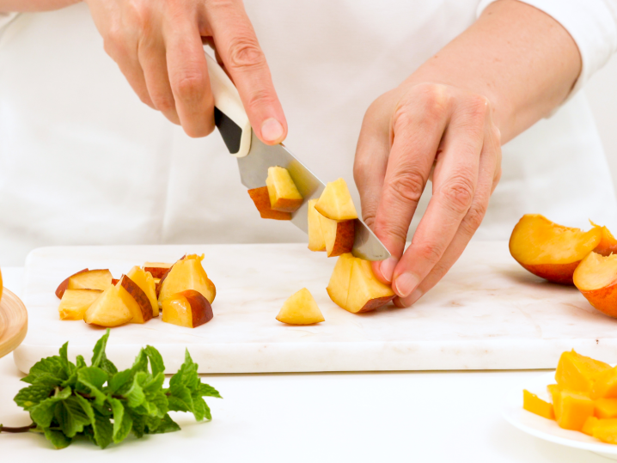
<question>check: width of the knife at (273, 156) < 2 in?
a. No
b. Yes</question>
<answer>b. Yes</answer>
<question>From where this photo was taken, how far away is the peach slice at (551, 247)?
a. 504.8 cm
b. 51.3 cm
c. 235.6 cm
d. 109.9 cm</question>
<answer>b. 51.3 cm</answer>
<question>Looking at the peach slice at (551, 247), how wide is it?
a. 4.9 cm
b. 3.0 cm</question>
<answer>b. 3.0 cm</answer>
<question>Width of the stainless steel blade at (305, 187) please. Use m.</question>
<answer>0.026 m</answer>
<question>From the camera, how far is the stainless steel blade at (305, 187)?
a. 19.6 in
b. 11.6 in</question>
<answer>a. 19.6 in</answer>
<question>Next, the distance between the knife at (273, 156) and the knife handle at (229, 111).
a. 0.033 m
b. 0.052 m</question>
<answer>a. 0.033 m</answer>
